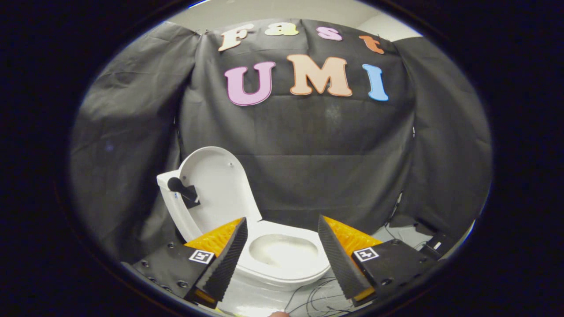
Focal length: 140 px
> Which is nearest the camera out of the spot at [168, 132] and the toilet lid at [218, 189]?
the toilet lid at [218, 189]
